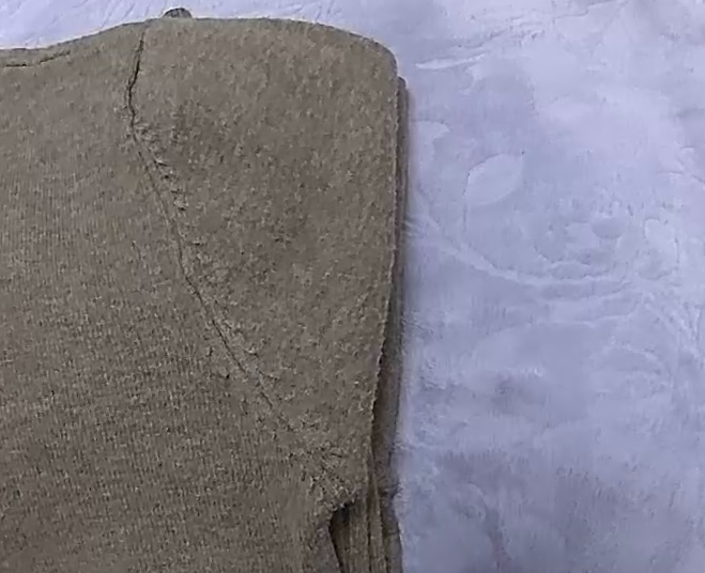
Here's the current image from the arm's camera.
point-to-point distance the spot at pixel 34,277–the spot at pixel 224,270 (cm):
6.8
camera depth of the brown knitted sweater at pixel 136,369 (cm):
20.1
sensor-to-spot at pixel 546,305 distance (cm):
23.3
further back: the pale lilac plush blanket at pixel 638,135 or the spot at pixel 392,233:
pale lilac plush blanket at pixel 638,135
